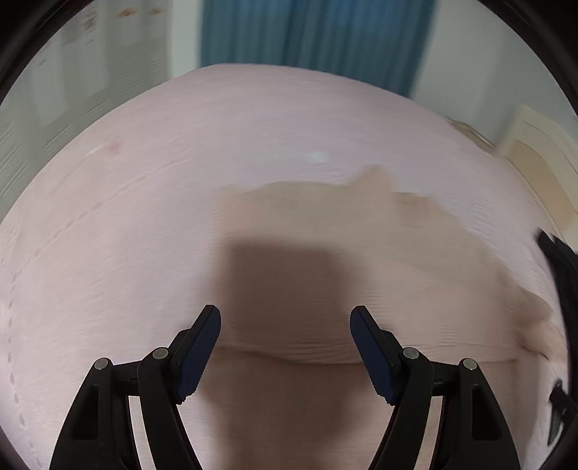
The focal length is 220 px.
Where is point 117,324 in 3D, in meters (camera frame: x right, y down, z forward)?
(-0.140, 0.062, 0.139)

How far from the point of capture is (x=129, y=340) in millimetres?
134

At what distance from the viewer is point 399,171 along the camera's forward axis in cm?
33.5

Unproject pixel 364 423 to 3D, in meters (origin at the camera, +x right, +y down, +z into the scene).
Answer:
(0.055, 0.120, 0.113)

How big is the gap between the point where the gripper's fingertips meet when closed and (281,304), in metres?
0.04

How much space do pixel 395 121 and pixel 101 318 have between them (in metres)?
0.79

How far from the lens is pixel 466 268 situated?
0.696 feet

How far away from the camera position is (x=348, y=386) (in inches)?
5.13

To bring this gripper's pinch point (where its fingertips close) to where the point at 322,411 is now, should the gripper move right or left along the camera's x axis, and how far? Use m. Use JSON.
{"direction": "right", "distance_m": 0.025}

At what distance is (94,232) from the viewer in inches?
7.38

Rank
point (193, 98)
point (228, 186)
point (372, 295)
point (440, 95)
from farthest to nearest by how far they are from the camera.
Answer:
point (440, 95) > point (193, 98) > point (228, 186) > point (372, 295)

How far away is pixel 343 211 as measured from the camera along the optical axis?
228 millimetres

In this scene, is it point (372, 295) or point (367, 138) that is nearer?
point (372, 295)

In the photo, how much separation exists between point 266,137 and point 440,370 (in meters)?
0.38

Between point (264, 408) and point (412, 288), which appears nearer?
point (264, 408)

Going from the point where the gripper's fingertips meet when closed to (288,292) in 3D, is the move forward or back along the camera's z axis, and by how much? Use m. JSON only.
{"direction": "forward", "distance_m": 0.041}

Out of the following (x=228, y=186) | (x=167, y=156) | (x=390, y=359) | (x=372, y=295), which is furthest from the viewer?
(x=167, y=156)

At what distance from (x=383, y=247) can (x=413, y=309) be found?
0.07 meters

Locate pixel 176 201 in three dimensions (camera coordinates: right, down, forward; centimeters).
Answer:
(-12.5, -5.6, 22.8)

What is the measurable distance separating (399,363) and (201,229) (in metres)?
0.20

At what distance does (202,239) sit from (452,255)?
28.6 cm

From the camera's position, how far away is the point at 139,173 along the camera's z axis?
0.25 m

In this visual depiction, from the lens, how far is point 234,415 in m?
0.12

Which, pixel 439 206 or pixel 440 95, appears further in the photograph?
pixel 440 95

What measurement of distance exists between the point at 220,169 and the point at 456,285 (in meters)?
0.32

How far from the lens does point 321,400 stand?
0.12 m

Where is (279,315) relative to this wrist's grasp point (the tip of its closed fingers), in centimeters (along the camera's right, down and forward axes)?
(-0.4, 1.3, 2.9)
